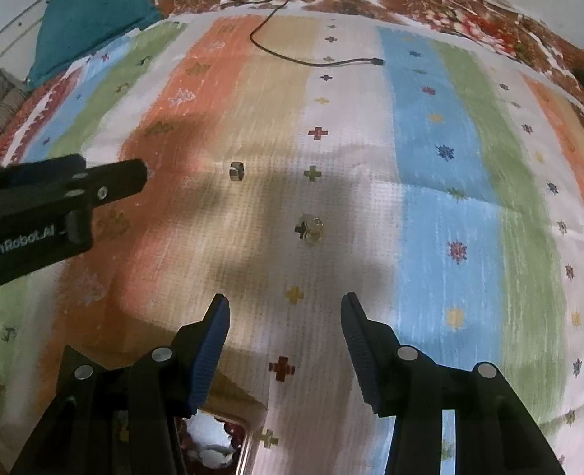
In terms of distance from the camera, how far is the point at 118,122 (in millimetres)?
306

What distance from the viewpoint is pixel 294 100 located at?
0.30 metres

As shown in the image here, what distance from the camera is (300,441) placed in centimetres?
16.3

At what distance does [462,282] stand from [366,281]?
0.297 ft

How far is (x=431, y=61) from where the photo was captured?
351mm

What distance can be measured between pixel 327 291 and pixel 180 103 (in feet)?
0.97

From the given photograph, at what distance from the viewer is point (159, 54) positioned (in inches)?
14.97

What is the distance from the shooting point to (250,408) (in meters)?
0.18

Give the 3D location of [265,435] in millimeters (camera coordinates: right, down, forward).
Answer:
(-20, 147, 168)

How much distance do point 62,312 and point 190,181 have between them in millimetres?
191

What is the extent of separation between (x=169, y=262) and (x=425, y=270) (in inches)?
8.67

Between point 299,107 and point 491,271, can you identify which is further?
point 299,107

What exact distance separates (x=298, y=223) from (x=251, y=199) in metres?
0.05

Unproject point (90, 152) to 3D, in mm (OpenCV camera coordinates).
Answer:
(-266, -112, 284)

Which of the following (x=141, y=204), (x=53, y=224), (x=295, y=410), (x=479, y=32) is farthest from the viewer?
(x=479, y=32)

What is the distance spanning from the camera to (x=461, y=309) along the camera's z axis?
0.655ft

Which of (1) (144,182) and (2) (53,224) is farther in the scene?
(1) (144,182)

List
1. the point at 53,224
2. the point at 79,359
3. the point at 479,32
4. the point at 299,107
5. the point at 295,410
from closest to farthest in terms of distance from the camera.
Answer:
the point at 53,224
the point at 79,359
the point at 295,410
the point at 299,107
the point at 479,32

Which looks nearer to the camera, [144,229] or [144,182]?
[144,182]

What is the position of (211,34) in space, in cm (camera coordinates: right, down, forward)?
(-14.5, -37.0, 39.3)

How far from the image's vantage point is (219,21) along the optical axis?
1.372 ft

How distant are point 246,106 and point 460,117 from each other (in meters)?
0.28

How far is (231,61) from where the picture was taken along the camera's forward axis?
0.35m
